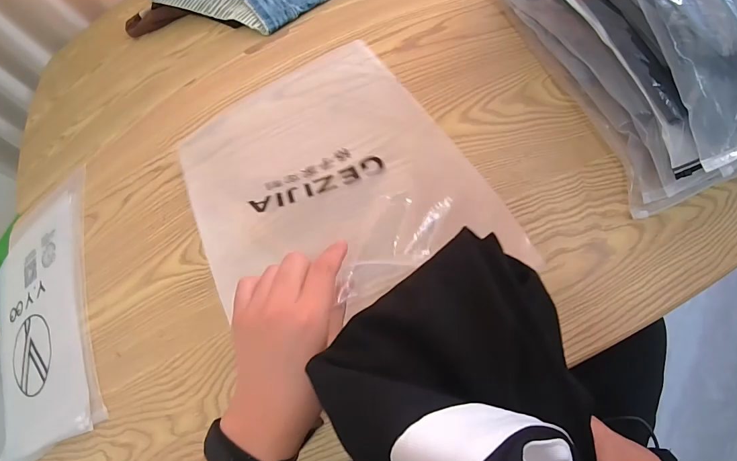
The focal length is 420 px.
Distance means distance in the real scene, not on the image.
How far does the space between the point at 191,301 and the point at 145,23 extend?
63.1 cm

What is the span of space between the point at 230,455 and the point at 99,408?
31.7cm

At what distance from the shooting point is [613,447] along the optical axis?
0.216 m

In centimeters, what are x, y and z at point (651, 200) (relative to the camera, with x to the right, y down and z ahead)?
(28.6, -4.3, 35.0)

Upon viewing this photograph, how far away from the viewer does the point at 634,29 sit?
0.314 m

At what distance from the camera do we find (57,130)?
2.198 feet

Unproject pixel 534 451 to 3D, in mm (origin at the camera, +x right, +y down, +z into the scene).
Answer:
(73, 92, 149)

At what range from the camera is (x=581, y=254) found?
1.208ft

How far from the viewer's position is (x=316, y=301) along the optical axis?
0.262 metres

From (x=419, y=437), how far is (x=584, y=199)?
0.335 m

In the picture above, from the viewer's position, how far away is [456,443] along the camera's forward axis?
0.143 meters

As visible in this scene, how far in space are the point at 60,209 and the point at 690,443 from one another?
1.580 m

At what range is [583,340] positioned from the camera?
342 mm

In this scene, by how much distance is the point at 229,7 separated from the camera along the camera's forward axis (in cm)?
64.1

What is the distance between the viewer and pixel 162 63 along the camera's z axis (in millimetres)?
649

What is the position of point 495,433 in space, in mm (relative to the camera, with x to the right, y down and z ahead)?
(52, 81, 147)
